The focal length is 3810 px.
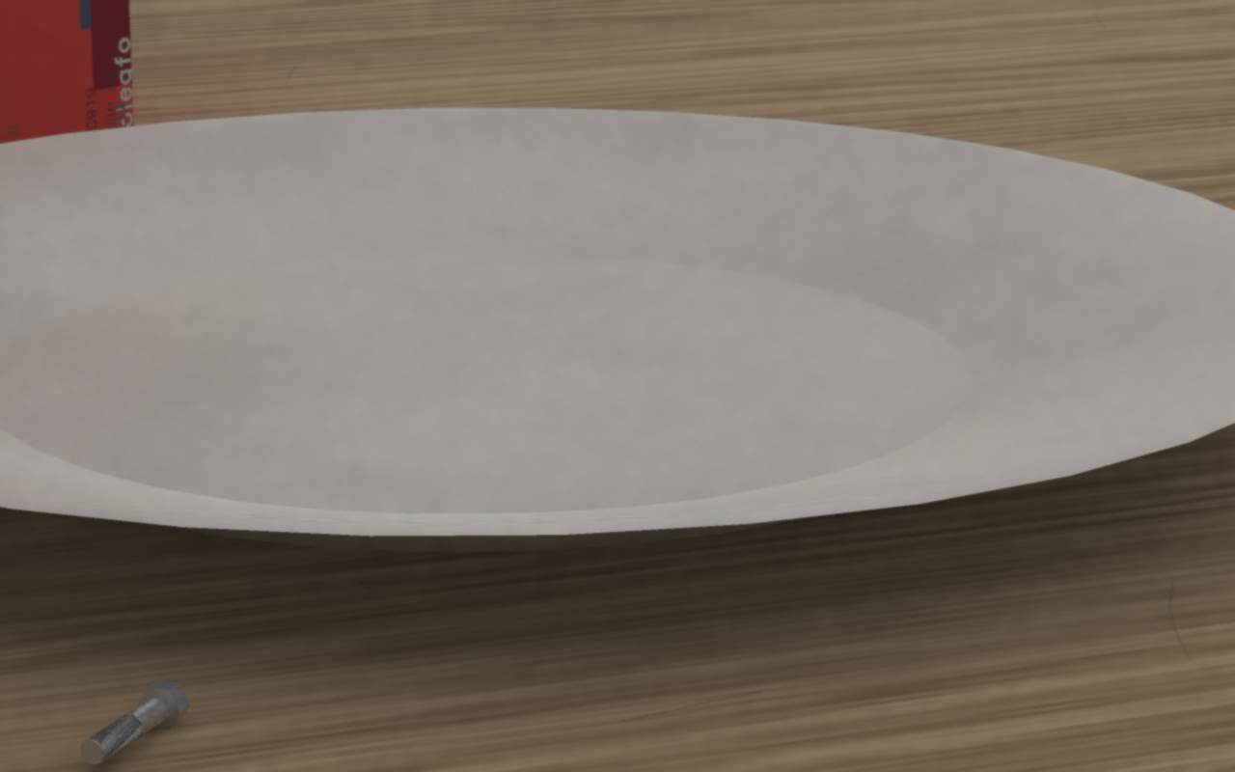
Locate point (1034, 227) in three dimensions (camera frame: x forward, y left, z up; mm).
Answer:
(606, -66, 25)

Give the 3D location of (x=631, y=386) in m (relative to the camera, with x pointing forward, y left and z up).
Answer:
(0.547, -0.002, 0.000)

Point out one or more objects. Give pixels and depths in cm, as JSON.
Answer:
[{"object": "bolt", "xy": [148, 715], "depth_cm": 41.8}]

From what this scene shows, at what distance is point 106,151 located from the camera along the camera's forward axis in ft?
2.115

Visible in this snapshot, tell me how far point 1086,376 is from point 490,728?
0.139 m

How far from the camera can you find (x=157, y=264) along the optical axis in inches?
24.04

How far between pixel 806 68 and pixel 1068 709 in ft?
1.290

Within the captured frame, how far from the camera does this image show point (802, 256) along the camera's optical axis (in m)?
0.615

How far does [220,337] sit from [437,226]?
0.228 ft

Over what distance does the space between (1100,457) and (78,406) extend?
15.3 centimetres

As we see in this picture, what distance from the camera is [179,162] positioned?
64.5cm

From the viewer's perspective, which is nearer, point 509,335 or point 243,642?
point 243,642

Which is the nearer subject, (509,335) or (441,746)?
(441,746)

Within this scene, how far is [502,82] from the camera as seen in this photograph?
792 mm

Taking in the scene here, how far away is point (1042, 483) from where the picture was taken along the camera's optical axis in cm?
51.5

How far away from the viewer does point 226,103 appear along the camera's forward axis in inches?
30.30

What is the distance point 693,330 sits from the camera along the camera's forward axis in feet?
1.897

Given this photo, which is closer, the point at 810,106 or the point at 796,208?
the point at 796,208
